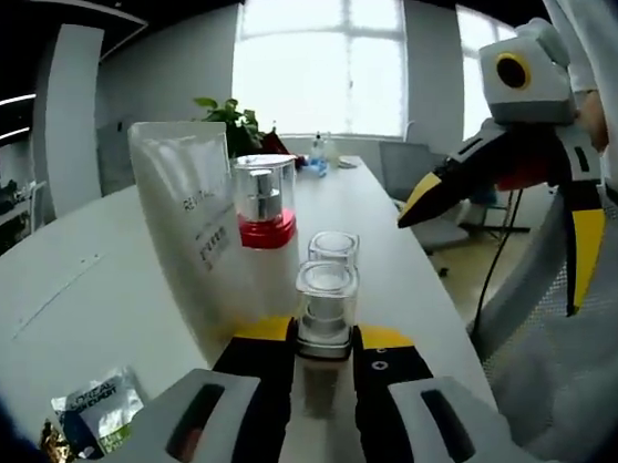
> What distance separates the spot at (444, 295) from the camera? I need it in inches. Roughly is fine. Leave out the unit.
10
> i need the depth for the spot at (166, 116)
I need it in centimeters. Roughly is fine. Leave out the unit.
212
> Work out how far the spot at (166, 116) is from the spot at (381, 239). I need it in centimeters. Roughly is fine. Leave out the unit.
281
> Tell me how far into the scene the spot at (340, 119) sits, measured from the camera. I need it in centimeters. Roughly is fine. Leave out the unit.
211
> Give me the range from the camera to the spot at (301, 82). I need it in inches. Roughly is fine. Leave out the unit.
78
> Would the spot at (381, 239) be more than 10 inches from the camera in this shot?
yep
